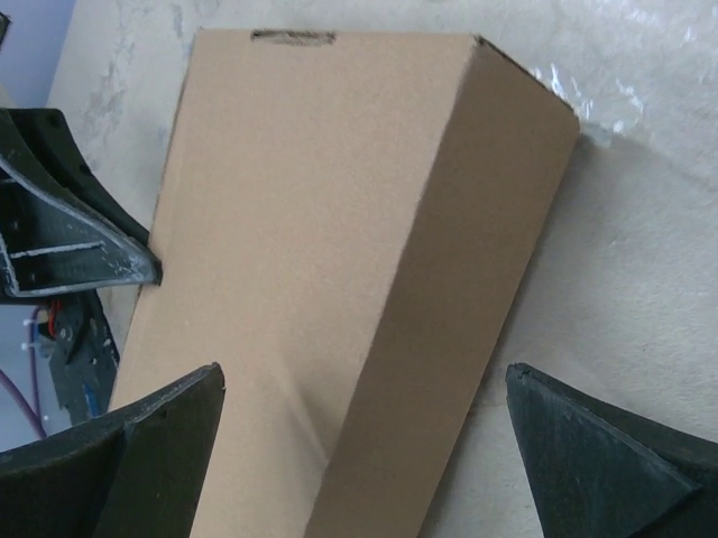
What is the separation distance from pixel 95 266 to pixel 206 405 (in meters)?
0.179

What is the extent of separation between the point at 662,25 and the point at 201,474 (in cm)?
19.7

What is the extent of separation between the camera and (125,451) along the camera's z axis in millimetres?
87

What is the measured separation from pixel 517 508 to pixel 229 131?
19.4 centimetres

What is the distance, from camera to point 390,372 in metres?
0.150

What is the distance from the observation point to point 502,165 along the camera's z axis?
5.80 inches

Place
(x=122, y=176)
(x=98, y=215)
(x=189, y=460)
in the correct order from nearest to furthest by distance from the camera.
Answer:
1. (x=189, y=460)
2. (x=98, y=215)
3. (x=122, y=176)

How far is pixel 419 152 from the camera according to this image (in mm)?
135

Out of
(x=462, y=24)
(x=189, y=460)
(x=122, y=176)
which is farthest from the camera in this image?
(x=122, y=176)

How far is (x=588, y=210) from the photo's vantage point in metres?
0.169

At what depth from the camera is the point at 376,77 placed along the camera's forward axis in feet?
0.497

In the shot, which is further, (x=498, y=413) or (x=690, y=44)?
(x=498, y=413)

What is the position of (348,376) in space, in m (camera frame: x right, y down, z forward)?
(-0.003, 0.032, 0.145)

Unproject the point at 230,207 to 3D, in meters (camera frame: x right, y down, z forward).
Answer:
(-0.055, -0.026, 0.210)

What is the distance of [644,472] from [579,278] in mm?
109

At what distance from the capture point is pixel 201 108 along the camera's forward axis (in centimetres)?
24.0

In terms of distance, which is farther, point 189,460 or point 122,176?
point 122,176

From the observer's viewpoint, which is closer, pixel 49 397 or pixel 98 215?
pixel 98 215

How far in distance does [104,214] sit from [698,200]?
279mm

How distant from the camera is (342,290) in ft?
0.498

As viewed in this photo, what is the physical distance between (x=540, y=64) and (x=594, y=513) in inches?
6.31

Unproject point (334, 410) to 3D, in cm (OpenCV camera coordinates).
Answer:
(-0.7, 4.3, 14.8)

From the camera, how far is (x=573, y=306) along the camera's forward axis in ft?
0.557
